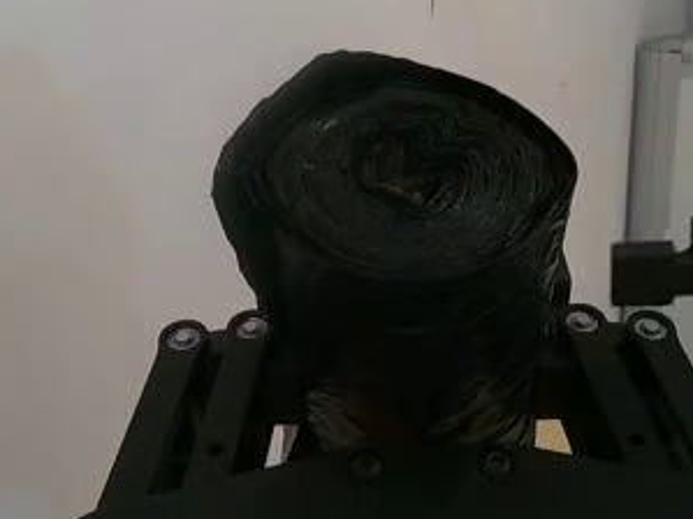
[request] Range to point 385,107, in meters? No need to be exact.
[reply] I'd say 0.14m.
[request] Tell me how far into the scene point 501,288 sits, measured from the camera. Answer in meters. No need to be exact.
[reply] Looks like 0.13m.
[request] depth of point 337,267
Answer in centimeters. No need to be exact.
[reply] Maybe 13cm.
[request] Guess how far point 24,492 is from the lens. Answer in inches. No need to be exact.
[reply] The camera is 9in from point 24,492.
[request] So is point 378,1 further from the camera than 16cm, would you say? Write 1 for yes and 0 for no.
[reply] 1
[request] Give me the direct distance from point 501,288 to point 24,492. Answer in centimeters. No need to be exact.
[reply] Around 14cm.
